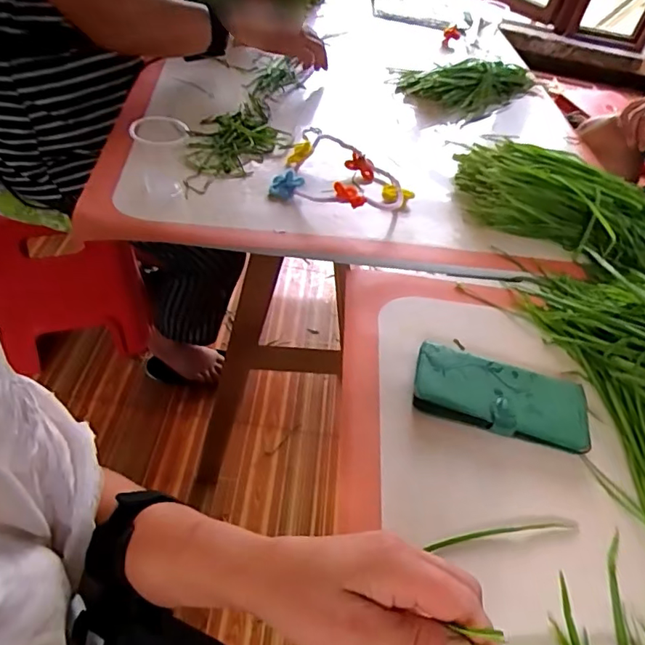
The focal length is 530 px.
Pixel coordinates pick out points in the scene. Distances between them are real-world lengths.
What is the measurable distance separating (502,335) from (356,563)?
380mm

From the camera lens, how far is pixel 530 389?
50.0 cm

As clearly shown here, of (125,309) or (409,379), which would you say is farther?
(125,309)

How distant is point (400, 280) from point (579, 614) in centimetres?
35.2

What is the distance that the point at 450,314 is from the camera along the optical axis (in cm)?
57.7

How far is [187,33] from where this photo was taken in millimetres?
771

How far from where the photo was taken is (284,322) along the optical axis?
151.7 cm

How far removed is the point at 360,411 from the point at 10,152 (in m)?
0.760

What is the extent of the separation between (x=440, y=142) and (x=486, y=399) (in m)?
0.527

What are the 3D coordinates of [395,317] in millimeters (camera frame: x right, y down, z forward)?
(76, -5, 553)

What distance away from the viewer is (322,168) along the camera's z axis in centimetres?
72.6

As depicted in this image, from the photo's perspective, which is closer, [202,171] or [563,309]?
[563,309]

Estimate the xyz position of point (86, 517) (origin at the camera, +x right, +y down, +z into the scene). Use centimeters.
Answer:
(-15.2, 12.5, 33.8)

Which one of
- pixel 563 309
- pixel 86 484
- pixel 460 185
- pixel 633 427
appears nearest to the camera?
pixel 86 484

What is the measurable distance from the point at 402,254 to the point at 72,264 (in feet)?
3.197

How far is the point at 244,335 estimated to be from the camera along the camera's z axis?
32.11 inches

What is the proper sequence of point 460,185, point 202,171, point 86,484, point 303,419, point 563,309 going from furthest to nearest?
point 303,419, point 460,185, point 202,171, point 563,309, point 86,484

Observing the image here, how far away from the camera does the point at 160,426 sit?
121.8cm

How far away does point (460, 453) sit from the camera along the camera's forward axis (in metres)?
0.462

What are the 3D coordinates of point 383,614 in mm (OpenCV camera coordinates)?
(28, 133, 241)

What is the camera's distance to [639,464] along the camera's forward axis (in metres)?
0.471

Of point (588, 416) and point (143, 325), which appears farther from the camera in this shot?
point (143, 325)

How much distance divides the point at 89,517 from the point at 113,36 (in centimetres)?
69.8
